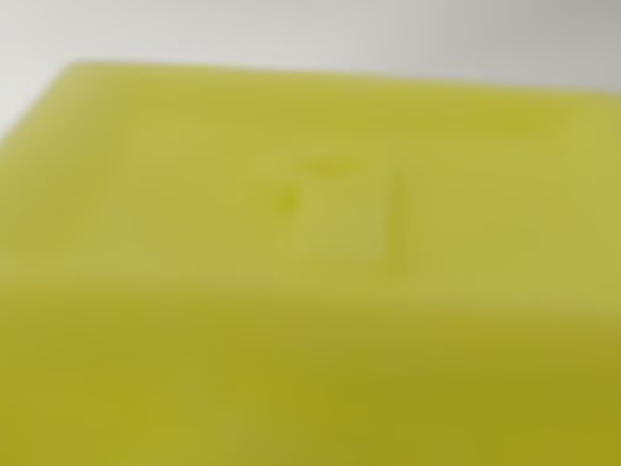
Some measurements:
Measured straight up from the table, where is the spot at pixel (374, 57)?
It's 0 millimeters up.
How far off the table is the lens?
It's 231 millimeters up.
